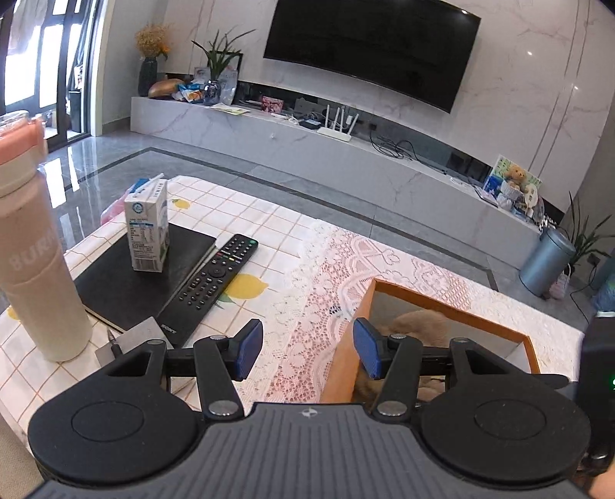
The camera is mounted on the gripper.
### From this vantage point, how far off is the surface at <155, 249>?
I'd say 12.3 inches.

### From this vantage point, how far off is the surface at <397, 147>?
I'd say 64.7 inches.

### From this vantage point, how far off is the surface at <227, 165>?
I'd say 64.2 inches.

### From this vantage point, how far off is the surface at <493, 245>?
I'd say 60.4 inches.

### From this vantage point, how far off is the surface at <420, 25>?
I'd say 43.3 inches.

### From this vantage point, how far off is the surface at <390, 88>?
I'd say 54.0 inches.

